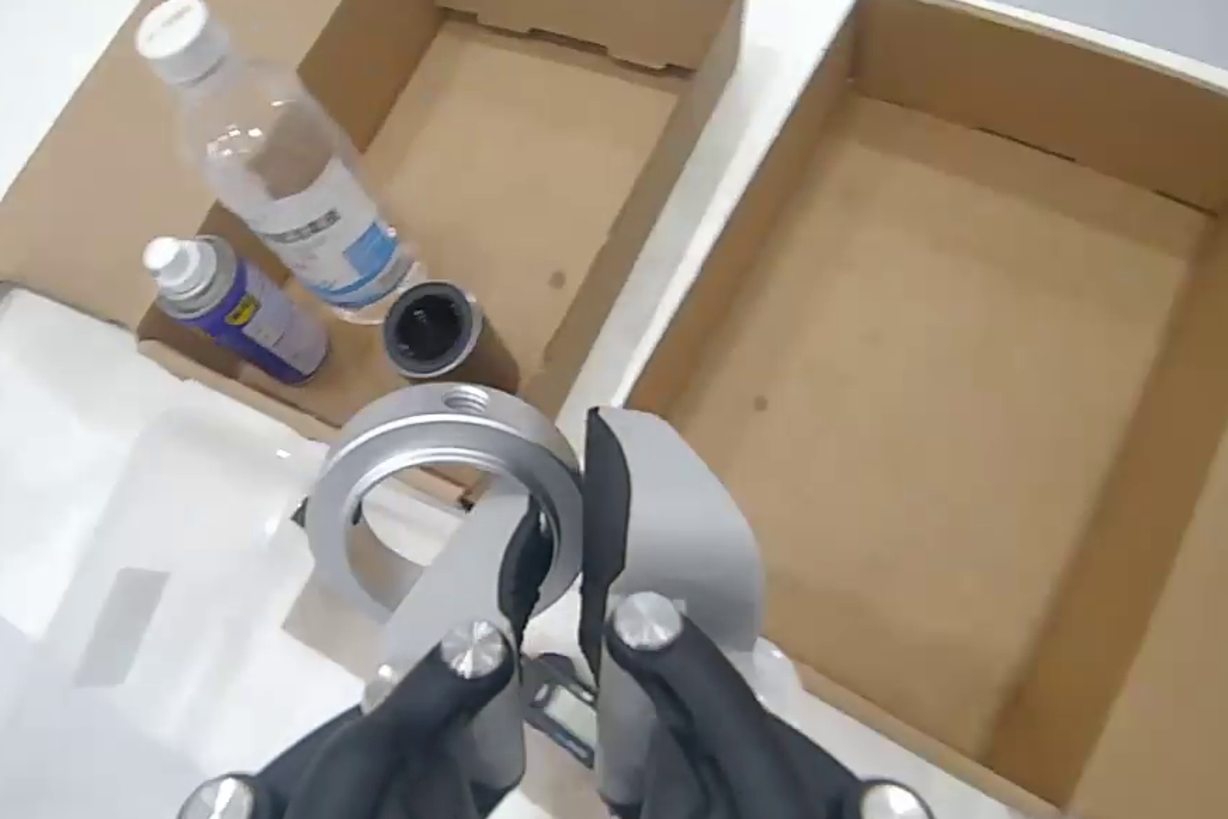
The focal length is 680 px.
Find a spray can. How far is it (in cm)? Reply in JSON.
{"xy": [207, 285], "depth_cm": 30.9}
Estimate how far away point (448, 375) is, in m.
0.310
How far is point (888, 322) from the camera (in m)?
0.343
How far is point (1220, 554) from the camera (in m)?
0.237
